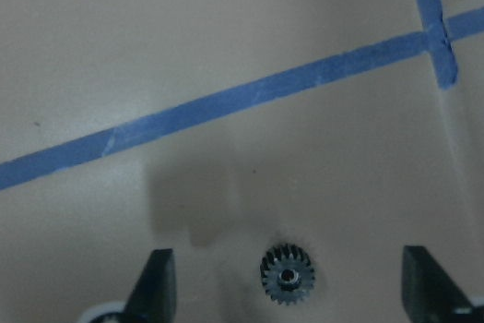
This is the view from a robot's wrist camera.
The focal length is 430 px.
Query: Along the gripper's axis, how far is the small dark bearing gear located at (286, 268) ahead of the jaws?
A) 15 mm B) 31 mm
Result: A) 15 mm
